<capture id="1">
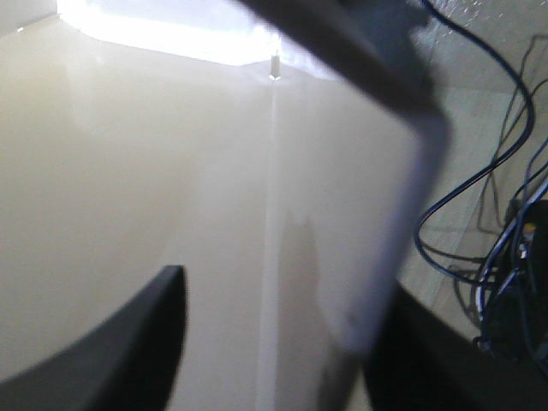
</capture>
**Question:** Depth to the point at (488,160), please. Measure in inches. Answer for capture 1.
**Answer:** Roughly 22.8 inches.

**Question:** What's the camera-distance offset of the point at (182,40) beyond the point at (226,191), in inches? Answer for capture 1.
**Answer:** Roughly 6.0 inches.

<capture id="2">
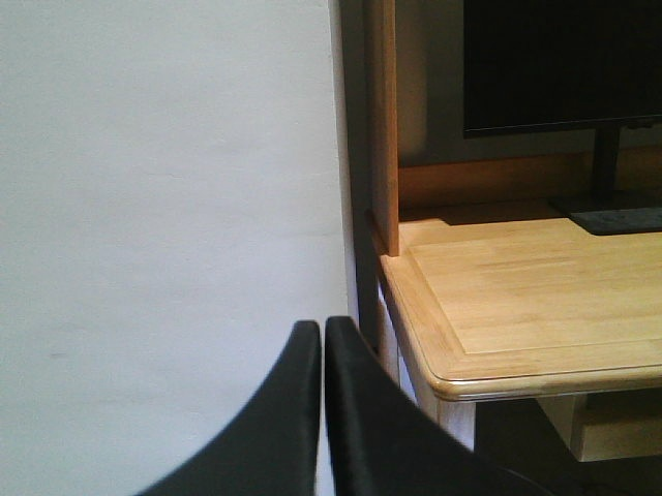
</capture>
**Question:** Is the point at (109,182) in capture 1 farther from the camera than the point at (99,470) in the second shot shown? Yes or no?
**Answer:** No.

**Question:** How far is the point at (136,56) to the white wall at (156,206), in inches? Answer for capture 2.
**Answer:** Roughly 8.0 inches.

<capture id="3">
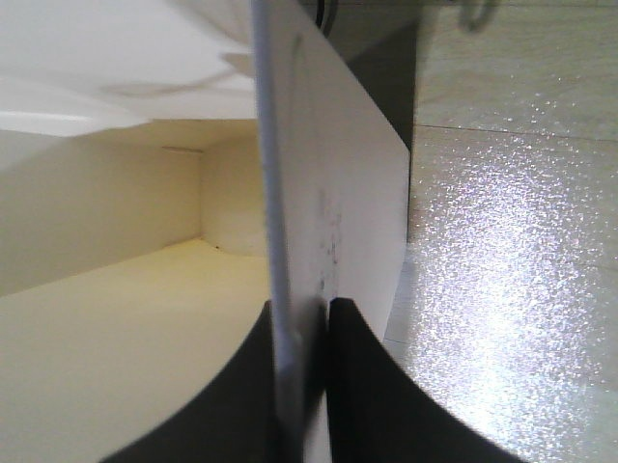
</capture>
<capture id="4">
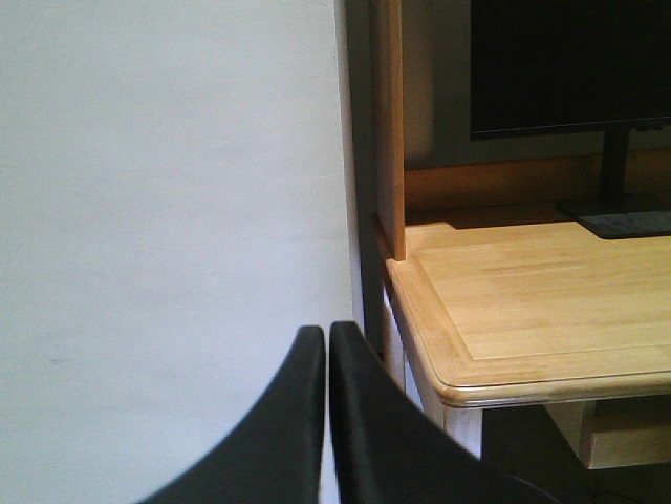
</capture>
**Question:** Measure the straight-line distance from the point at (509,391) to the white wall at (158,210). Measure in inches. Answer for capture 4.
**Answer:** Roughly 20.1 inches.

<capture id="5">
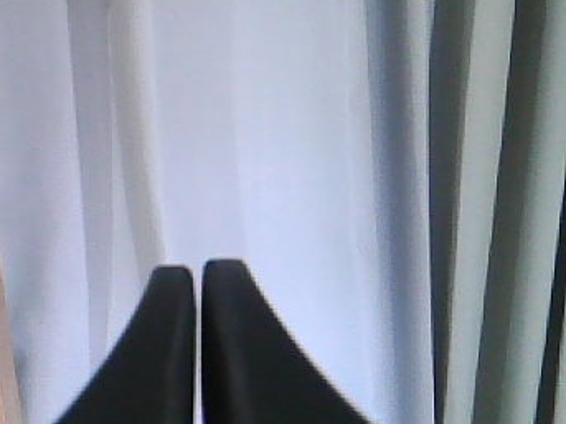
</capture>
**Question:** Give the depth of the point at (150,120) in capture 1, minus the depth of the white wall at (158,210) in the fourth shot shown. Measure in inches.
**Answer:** -13.2 inches.

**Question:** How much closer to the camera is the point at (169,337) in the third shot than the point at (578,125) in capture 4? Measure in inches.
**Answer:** 17.5 inches.

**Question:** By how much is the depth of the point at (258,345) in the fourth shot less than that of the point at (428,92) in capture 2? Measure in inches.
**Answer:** 5.2 inches.

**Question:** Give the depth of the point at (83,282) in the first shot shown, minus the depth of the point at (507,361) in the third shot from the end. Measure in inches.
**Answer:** -11.2 inches.

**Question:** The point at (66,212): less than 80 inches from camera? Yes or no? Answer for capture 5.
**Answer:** Yes.

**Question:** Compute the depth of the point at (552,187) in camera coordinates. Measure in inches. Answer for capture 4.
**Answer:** Roughly 37.2 inches.

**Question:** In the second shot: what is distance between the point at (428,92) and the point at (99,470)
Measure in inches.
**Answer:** Roughly 34.3 inches.

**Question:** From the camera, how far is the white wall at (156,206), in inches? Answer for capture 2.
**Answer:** Roughly 28.9 inches.

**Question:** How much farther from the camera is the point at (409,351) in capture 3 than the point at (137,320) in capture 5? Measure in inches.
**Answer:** 18.3 inches.

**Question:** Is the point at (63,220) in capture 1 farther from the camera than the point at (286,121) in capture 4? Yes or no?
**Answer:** No.

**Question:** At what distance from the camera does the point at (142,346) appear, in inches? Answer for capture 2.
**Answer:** Roughly 31.7 inches.

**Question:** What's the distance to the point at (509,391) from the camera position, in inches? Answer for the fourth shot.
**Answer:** Roughly 18.1 inches.

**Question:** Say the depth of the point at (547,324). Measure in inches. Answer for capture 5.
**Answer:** Roughly 42.7 inches.

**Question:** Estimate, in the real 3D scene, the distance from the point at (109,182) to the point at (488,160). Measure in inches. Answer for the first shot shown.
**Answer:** Roughly 19.3 inches.

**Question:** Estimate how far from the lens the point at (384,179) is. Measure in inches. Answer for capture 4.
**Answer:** Roughly 31.6 inches.

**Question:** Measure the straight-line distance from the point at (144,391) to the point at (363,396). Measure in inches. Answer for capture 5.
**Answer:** Roughly 34.7 inches.

